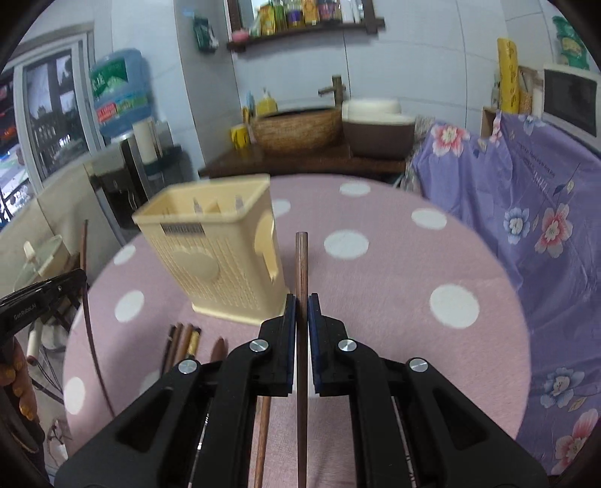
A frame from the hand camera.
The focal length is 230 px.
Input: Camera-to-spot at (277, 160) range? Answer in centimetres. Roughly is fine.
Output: approx. 77 cm
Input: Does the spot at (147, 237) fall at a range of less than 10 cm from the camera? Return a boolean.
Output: false
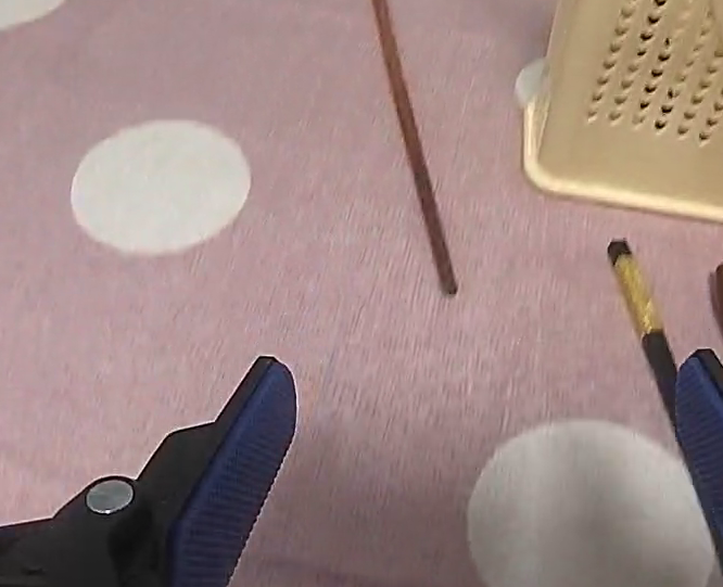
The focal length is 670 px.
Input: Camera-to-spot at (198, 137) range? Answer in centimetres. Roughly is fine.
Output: approx. 26 cm
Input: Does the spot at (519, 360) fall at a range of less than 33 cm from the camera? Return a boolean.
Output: true
